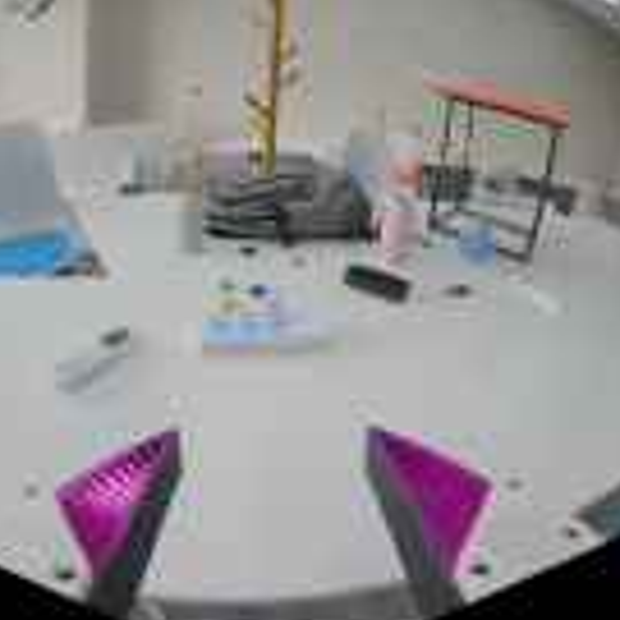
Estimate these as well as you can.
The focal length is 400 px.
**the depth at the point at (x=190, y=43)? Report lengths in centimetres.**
235.7

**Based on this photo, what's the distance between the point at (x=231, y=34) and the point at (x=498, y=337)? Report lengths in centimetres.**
278.2

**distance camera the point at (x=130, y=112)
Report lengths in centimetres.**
255.2

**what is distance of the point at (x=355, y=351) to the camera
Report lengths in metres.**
0.642

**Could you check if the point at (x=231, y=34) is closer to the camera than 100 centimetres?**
nope

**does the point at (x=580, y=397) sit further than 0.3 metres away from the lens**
yep

